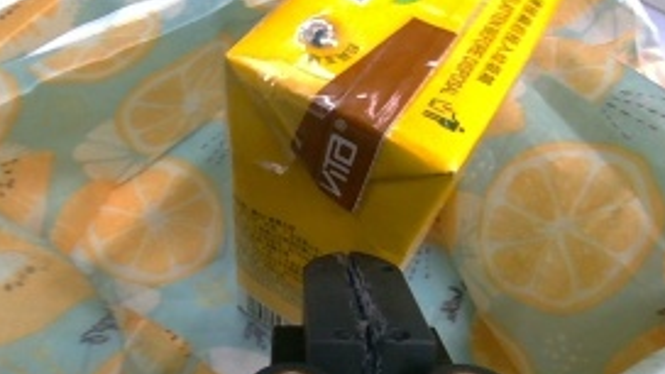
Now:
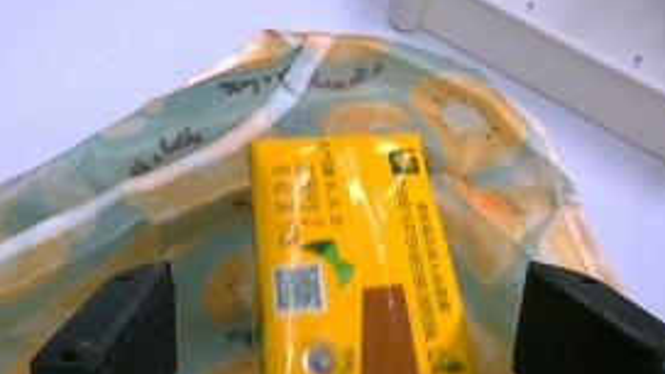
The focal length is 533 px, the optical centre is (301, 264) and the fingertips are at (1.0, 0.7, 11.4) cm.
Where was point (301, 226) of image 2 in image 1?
out of view
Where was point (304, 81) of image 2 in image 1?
out of view
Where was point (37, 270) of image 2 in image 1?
[125, 43]
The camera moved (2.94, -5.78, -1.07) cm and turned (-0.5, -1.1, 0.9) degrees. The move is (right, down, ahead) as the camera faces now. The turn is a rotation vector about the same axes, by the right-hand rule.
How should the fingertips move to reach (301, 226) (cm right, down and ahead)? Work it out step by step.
Same point in image 1: out of view, so can't triangulate
Depth ≈ 10.7 cm
Right of the camera = (x − centre x) × depth ÷ focal length = (301 − 301) × 10.7 ÷ 533 = 0.0 cm
Down from the camera = (y − centre y) × depth ÷ focal length = (226 − 264) × 10.7 ÷ 533 = -0.8 cm
Offset = (right, down, depth) − fingertips = (0.0, -0.8, 10.7) − (1.0, 0.7, 11.4) = (-1.0, -1.5, -0.7) cm
If I closed now, would that point be between the fingertips? maybe
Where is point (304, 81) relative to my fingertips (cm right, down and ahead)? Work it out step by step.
Same point in image 1: out of view, so can't triangulate
Depth ≈ 17.6 cm
Right of the camera = (x − centre x) × depth ÷ focal length = (304 − 301) × 17.6 ÷ 533 = 0.1 cm
Down from the camera = (y − centre y) × depth ÷ focal length = (81 − 264) × 17.6 ÷ 533 = -6.0 cm
Offset = (right, down, depth) − fingertips = (0.1, -6.0, 17.6) − (1.0, 0.7, 11.4) = (-0.9, -6.7, 6.2) cm
If I closed now, would that point be between the fingertips? no
